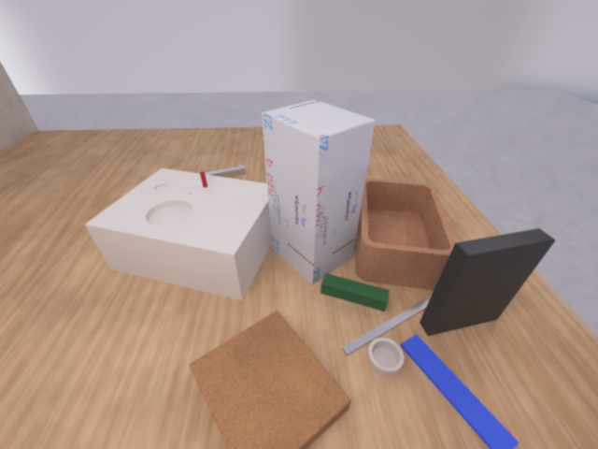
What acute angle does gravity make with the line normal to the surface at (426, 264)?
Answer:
90 degrees
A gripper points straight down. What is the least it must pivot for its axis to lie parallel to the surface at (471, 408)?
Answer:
90 degrees
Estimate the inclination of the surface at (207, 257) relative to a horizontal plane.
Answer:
90 degrees
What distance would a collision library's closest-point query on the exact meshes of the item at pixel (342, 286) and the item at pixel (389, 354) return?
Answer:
1.7 inches
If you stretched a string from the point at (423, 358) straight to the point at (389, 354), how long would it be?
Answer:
1.3 inches
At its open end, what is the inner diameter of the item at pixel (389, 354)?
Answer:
1.0 inches
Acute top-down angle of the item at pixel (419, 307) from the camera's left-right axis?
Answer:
30 degrees
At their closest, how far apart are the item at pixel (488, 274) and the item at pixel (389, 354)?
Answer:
1.7 inches
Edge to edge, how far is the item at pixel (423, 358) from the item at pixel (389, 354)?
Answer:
0.4 inches
